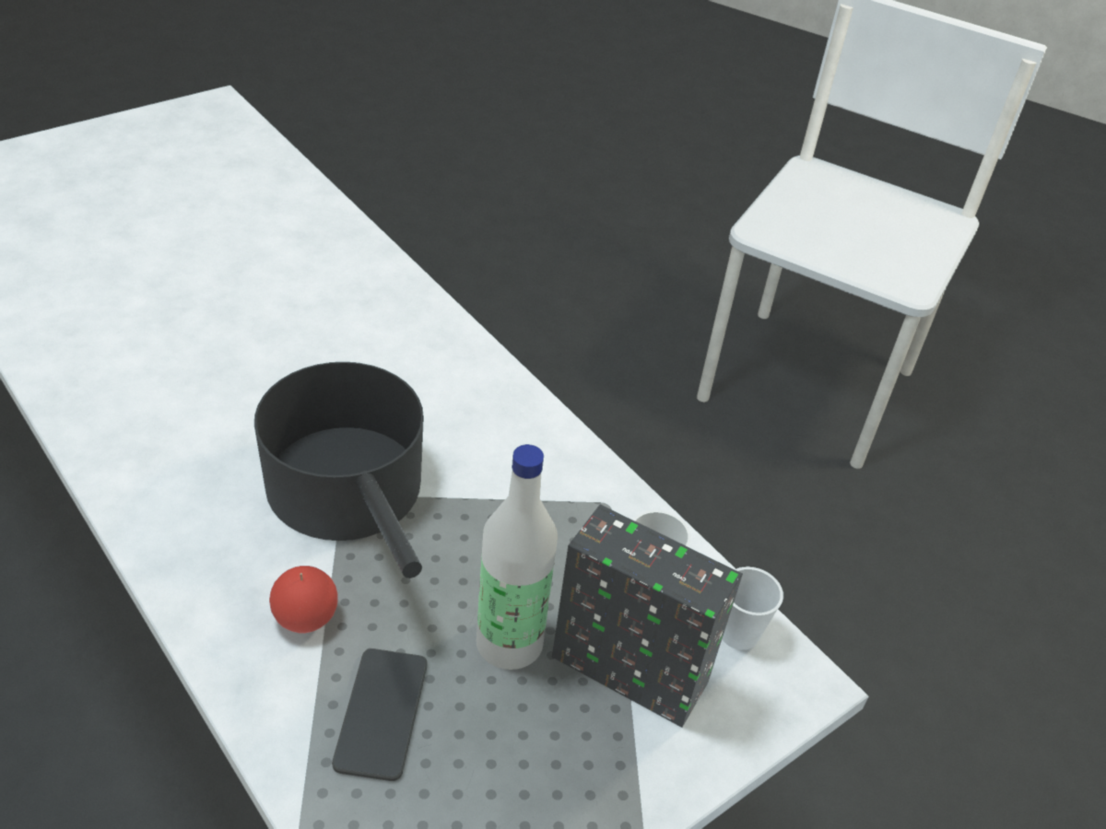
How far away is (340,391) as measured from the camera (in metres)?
1.460

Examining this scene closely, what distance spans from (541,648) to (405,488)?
25.8 centimetres

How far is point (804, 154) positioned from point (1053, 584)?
1076 millimetres

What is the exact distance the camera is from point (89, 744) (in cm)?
190.5

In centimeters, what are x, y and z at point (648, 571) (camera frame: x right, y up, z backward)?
(9.4, -15.5, -112.4)

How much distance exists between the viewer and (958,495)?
250.7 cm

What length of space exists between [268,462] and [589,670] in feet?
1.439

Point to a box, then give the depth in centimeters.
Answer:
(642, 613), 114.2 centimeters

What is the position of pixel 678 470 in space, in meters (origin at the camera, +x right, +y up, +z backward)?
(0.275, -0.122, -2.489)

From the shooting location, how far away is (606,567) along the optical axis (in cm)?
112.9

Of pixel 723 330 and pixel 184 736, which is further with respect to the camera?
pixel 723 330

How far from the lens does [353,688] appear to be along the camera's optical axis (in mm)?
1216

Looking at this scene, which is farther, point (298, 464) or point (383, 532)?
point (298, 464)

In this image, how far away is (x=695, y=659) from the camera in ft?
3.745

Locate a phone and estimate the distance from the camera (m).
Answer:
(381, 715), 1.195 m

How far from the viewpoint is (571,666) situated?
1264 millimetres

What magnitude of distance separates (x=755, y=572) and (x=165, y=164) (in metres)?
1.247

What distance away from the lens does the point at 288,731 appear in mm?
1181

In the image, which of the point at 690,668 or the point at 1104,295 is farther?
the point at 1104,295
